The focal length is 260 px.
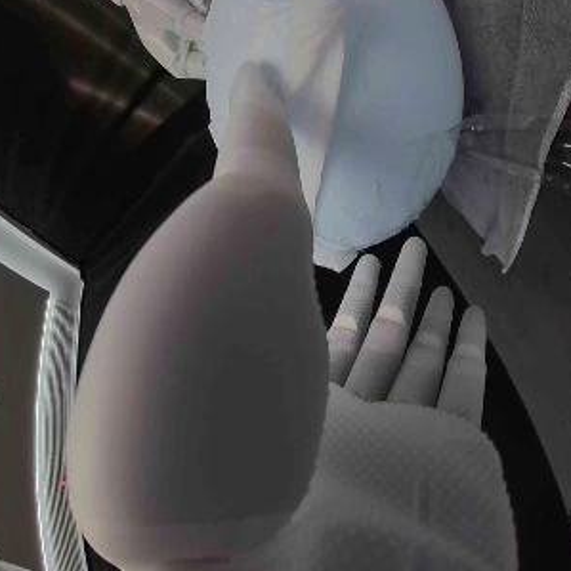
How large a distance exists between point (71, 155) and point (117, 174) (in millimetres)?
253

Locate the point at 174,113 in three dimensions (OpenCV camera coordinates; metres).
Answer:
(-0.527, -0.641, 1.052)

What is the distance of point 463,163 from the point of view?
184 mm

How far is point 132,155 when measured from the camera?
3.549ft

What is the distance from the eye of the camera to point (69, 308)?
1.21 meters

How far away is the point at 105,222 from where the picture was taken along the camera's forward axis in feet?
4.07

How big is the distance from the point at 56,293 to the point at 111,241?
418mm

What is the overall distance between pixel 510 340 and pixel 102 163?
147.7 cm

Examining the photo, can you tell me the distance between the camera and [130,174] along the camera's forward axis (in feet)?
3.75

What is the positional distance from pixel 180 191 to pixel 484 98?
116.6 cm

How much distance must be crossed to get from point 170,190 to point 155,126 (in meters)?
0.26

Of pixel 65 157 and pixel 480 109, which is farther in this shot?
pixel 65 157

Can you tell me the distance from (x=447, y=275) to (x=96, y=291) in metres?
1.57

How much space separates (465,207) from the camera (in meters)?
0.21

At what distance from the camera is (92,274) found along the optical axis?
1299mm

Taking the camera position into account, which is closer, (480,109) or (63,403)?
(480,109)

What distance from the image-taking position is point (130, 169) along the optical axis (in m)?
1.12

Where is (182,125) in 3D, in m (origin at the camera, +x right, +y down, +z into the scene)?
(-0.507, -0.619, 1.110)

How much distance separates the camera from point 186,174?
1.10 metres

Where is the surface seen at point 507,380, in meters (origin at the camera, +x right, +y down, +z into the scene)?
(0.274, 0.103, 0.247)
